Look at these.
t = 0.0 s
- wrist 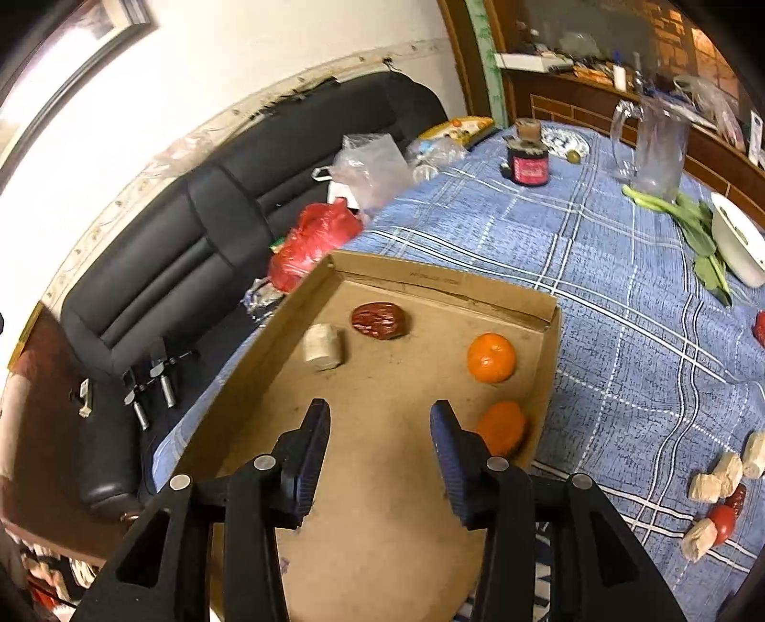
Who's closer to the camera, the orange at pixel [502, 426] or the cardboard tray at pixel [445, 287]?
the orange

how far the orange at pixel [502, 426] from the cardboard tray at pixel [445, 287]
11.8 cm

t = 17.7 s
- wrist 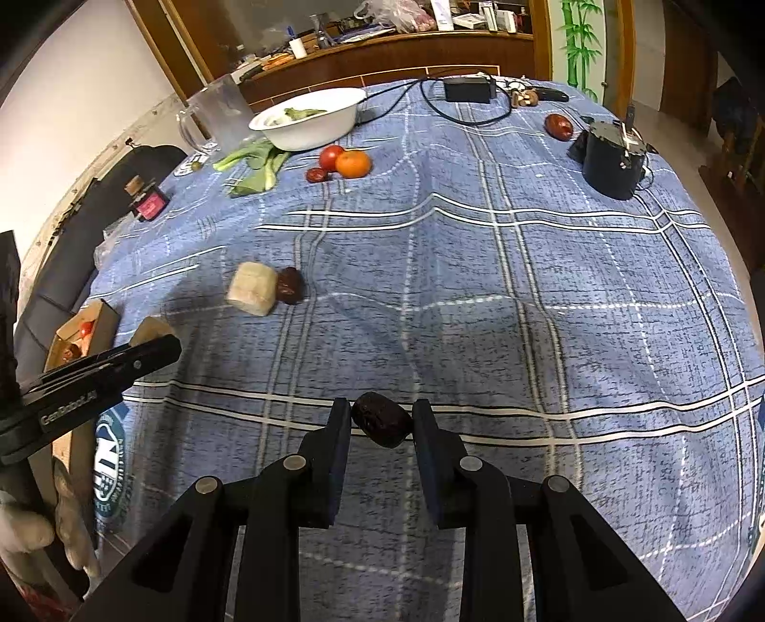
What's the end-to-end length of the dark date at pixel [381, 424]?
2.6 cm

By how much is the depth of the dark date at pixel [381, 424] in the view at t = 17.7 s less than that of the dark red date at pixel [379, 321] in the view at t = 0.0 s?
10.8 cm

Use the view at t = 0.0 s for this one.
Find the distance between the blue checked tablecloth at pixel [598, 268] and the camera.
21.4 cm

